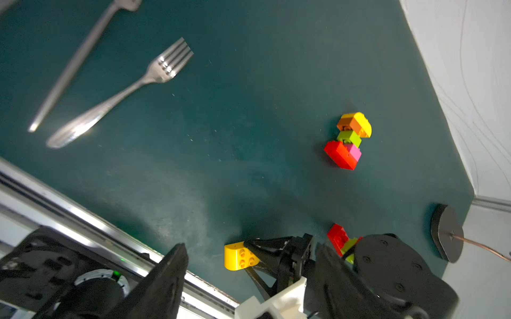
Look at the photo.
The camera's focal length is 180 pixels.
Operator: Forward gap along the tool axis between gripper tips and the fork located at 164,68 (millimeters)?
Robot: 193 mm
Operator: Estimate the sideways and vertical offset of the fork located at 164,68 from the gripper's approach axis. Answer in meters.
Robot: left by 0.116 m, up by 0.077 m
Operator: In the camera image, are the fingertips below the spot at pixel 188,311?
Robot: no
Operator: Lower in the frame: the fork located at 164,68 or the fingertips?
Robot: the fingertips
